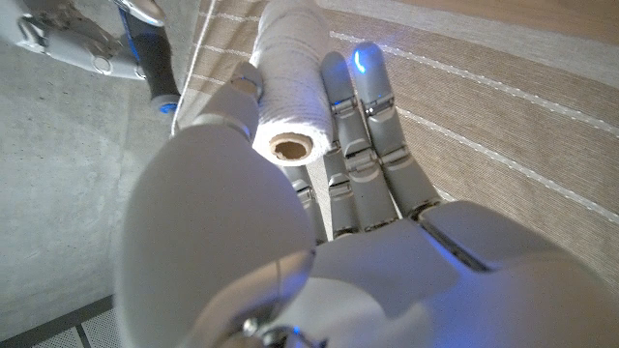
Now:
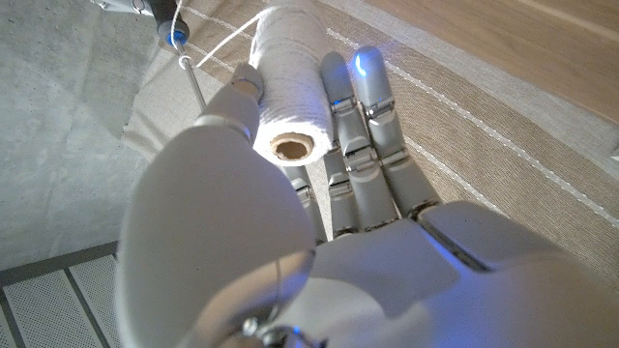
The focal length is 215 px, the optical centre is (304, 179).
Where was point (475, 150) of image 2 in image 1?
[534, 130]
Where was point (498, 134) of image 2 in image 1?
[562, 108]
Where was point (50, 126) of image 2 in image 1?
[104, 176]
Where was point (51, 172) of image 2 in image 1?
[109, 216]
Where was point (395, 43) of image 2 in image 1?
[416, 32]
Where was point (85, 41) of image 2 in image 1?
[124, 96]
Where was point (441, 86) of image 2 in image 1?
[479, 67]
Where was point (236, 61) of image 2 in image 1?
hidden
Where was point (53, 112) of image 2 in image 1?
[105, 163]
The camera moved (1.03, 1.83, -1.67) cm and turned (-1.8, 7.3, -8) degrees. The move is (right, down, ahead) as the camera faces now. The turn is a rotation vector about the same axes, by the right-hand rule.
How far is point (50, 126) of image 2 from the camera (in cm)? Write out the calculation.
In image 1: (104, 176)
Lens distortion: small
With the camera's turn undone = (104, 176) rotated by (1.8, -7.3, 8) degrees = (48, 134)
Disparity in y = 134 − 126 = 8 px, too small to triangulate
Estimated depth ≈ 81.0 cm
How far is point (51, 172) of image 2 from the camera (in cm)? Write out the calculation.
In image 1: (109, 216)
Lens distortion: small
With the camera's turn undone = (109, 216) rotated by (1.8, -7.3, 8) degrees = (50, 181)
Disparity in y = 181 − 172 = 9 px, too small to triangulate
Estimated depth ≈ 89.6 cm
